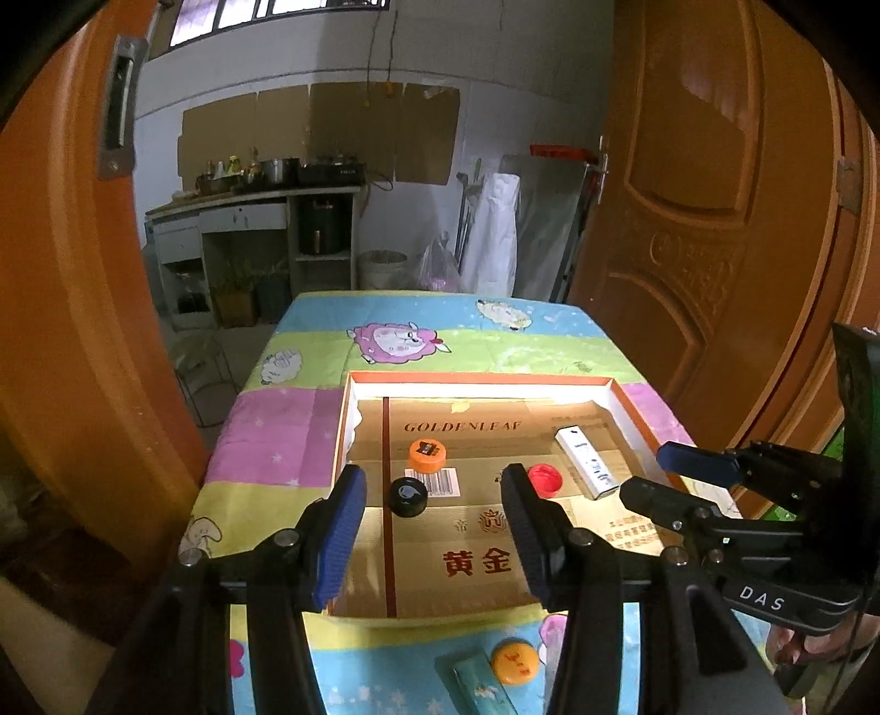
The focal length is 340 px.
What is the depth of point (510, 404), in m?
0.354
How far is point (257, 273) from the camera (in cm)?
161.6
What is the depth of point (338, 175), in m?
1.295
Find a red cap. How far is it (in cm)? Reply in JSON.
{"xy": [546, 480], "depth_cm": 26.0}
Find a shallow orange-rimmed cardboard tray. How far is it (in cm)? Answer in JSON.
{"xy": [479, 378], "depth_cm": 34.2}
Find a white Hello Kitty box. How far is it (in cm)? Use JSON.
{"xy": [584, 463], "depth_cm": 27.5}
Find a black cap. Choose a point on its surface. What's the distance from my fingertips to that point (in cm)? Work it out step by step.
Where the fingertips would meet: pixel (435, 472), depth ≈ 13.1 cm
Black cap: pixel (408, 496), depth ≈ 23.1 cm
Ahead = object depth − fingertip depth = 23.1 − 13.1 = 10.0 cm
Right of the fingertips ≈ -1.9 cm
Down from the fingertips ≈ 4.5 cm
Distance = √(ahead² + right² + down²) = √(10.0² + (-1.9)² + 4.5²) = 11.1 cm
